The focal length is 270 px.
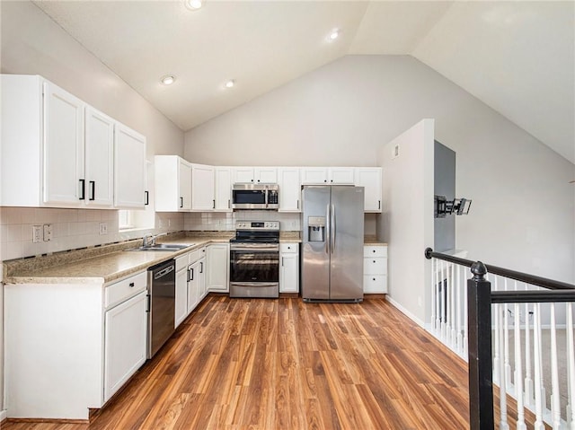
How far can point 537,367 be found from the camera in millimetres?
1397

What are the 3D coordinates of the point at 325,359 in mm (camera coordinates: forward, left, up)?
(2506, -351, -1330)

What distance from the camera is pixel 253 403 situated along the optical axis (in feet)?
6.26

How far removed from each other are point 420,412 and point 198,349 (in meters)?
1.96

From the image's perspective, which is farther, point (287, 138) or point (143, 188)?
point (287, 138)

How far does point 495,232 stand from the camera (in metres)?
4.88

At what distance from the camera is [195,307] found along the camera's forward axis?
3.73 metres

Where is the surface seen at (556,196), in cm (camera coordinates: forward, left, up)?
(489, -483, 34)

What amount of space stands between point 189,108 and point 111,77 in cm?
146

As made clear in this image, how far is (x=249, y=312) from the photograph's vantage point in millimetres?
3707

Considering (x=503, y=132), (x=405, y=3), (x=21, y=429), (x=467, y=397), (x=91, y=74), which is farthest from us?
(x=503, y=132)

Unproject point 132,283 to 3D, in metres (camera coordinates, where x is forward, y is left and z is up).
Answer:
(2.09, 1.19, -0.52)

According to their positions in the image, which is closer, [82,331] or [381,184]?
[82,331]

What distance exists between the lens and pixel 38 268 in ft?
6.41

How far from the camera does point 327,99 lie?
5035 mm

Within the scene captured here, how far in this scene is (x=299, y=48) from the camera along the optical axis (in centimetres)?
399

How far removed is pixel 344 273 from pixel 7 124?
388 cm

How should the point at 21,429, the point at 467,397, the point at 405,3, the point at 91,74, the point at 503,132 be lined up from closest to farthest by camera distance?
the point at 21,429 → the point at 467,397 → the point at 91,74 → the point at 405,3 → the point at 503,132

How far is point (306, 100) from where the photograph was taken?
16.5 ft

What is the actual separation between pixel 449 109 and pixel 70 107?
5571 millimetres

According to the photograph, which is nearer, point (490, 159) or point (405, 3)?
point (405, 3)

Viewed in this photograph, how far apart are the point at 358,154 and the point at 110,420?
477 centimetres

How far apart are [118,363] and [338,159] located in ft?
14.2
